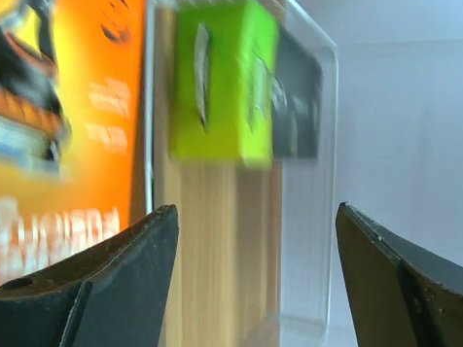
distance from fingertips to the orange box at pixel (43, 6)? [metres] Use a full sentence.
Measured from the fingertips, the orange box is 0.119 m away.

